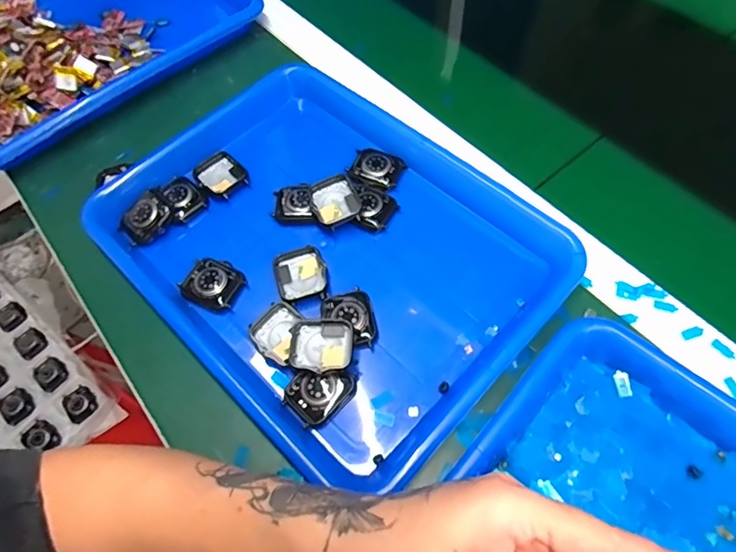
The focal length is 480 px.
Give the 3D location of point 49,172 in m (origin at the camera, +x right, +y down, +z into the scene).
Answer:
(-0.295, -0.096, 0.449)

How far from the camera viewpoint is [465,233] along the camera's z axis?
396 millimetres

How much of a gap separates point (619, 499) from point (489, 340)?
12.2 cm

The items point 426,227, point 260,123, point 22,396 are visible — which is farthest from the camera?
point 22,396

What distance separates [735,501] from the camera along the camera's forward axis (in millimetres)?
288

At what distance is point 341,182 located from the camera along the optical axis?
1.306 ft

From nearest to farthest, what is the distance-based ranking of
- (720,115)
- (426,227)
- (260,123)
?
(426,227), (260,123), (720,115)

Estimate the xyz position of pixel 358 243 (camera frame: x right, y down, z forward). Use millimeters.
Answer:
(-8, -27, 393)

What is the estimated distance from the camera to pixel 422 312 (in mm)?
363

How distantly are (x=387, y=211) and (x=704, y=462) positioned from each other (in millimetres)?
271

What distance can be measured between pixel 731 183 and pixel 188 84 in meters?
1.013

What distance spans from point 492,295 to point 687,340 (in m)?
0.136

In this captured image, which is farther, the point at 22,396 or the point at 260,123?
the point at 22,396

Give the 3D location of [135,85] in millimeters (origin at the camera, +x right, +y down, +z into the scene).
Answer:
(-224, -184, 468)

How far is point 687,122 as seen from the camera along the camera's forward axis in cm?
98.3

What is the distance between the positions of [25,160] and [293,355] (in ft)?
1.109

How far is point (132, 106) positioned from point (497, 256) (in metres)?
0.385

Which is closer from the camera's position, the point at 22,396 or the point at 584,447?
the point at 584,447

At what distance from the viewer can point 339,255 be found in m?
0.384

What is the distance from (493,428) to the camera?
0.295 meters

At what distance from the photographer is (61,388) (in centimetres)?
64.6

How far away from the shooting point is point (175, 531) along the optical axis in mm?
256
